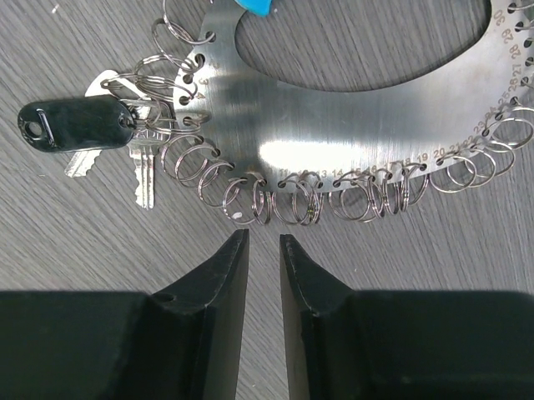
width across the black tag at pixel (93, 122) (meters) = 0.021
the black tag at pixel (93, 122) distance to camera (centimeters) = 13.5
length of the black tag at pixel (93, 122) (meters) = 0.047
